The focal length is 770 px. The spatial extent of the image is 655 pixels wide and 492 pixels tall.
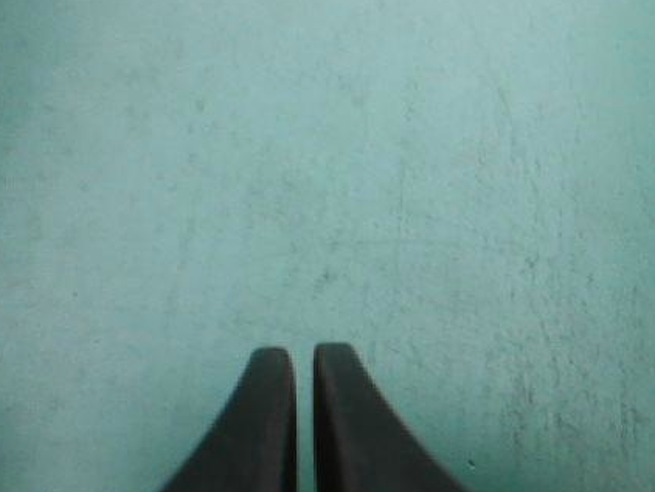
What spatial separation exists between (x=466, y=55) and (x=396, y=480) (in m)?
0.31

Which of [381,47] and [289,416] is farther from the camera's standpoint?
[381,47]

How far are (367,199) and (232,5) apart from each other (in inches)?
3.66

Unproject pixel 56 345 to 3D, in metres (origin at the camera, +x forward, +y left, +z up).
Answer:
(0.224, 0.079, -0.029)

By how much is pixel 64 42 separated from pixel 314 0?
113 millimetres

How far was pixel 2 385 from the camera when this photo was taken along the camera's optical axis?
21.3 centimetres

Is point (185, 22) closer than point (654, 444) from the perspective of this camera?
Yes

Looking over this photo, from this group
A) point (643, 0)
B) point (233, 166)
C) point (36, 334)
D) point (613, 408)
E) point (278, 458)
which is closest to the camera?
point (278, 458)

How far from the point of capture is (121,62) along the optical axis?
0.851 ft

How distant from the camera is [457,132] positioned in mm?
347

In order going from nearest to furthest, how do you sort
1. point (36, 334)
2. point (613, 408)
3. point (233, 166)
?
1. point (36, 334)
2. point (233, 166)
3. point (613, 408)

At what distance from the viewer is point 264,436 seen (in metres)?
0.09

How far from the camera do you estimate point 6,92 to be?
234 mm

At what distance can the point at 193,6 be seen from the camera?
0.928 ft

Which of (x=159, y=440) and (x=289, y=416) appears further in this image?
(x=159, y=440)

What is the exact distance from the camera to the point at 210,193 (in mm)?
266

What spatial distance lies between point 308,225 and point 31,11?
120mm

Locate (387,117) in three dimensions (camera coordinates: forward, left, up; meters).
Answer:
(0.325, -0.025, 0.055)

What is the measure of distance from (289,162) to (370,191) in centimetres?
3.8

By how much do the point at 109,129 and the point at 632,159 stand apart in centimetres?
28.8

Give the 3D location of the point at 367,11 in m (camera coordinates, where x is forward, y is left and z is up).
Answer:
(0.335, -0.017, 0.104)

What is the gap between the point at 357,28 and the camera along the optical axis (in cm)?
32.9

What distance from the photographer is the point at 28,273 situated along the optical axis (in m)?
0.22
